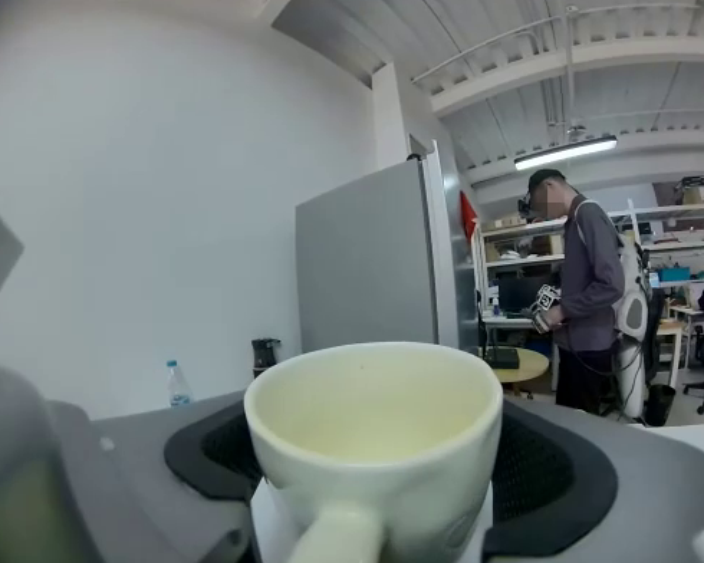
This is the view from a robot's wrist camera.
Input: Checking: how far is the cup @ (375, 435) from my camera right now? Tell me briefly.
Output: 11.0 centimetres or so.
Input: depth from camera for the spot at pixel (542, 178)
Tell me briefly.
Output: I'd say 71.0 centimetres.
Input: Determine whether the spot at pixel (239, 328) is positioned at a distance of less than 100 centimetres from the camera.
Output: Yes.
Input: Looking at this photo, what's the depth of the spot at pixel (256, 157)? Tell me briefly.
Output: The depth is 81.7 centimetres.
